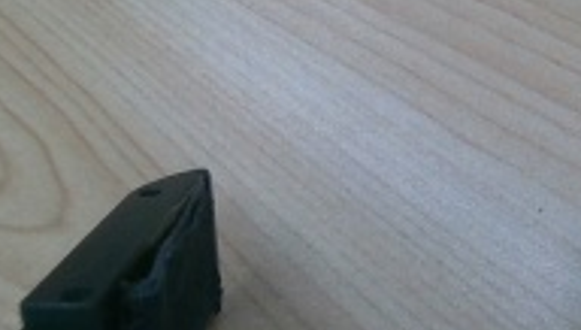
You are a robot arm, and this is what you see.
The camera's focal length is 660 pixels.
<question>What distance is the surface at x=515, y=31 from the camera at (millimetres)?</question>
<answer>128 millimeters</answer>
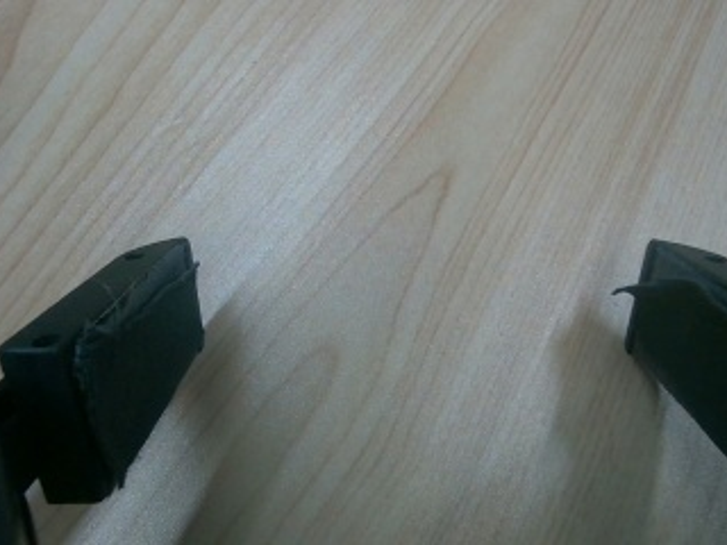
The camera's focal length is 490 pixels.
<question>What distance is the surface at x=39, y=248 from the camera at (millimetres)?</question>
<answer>109 millimeters</answer>
